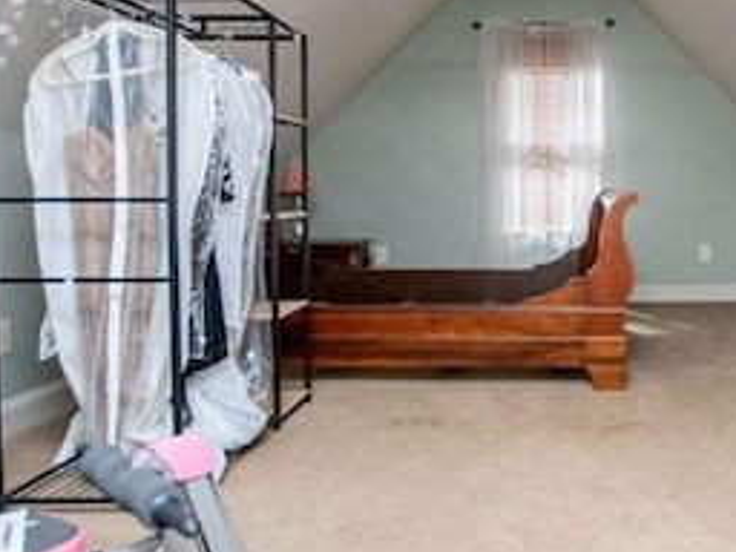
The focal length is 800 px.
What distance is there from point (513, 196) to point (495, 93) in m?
0.74

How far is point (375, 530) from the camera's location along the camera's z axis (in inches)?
86.3

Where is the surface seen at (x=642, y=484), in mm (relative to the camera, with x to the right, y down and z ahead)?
(818, 618, 2314)

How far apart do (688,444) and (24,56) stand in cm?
255

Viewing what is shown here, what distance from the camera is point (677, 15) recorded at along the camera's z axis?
4.68 m

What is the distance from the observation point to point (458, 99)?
5742mm

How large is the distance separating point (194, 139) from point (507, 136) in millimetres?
3411

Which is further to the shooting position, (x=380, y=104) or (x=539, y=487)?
(x=380, y=104)

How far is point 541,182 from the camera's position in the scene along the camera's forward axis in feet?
18.0

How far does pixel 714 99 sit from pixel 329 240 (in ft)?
9.75

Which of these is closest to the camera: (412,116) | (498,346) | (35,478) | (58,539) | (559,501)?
(58,539)

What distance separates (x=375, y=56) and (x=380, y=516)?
3775 millimetres

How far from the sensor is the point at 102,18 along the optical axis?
123 inches

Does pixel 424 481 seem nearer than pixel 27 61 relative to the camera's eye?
Yes

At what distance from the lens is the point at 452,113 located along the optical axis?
576 centimetres

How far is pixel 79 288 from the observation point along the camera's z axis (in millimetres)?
2578

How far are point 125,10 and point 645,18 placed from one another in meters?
3.79

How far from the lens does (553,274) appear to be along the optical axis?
165 inches

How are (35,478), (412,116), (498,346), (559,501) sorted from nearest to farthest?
(559,501), (35,478), (498,346), (412,116)

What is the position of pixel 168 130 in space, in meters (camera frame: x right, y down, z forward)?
(-0.49, -0.39, 2.29)

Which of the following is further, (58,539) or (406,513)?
(406,513)

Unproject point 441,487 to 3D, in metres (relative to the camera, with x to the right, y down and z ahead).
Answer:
(0.24, 0.62, 2.45)

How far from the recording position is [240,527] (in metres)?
2.29
